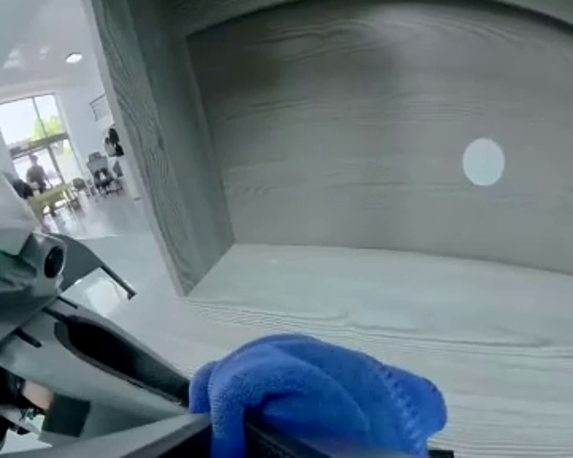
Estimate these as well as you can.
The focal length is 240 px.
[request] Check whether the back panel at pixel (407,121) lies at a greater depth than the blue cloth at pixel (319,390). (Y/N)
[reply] Y
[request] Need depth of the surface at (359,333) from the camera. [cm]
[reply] 17.2
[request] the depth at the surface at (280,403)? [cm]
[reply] 8.3
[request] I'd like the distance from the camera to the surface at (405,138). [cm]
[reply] 24.8
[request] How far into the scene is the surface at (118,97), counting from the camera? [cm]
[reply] 15.9
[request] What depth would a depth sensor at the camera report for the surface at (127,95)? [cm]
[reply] 16.8
